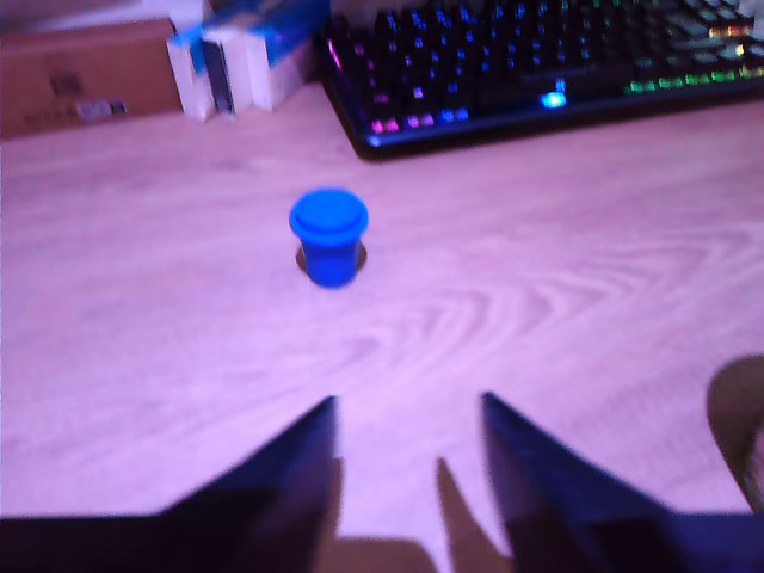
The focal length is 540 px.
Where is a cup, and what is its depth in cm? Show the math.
Pixel: (330, 217)
Endpoints: (329, 189), (329, 287)
Size in pixels = 287 - 189 = 98 px
True size ~ 4.8 cm
Distance from the camera = focal length * true size / size in pixels = 540 * 4.8 / 98 = 26.4 cm
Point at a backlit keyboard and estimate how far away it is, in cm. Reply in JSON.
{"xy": [436, 74], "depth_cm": 34.8}
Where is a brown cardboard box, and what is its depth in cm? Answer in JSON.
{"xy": [97, 74], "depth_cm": 34.2}
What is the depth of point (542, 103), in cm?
35.5
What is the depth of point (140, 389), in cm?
22.6
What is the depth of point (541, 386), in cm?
23.4
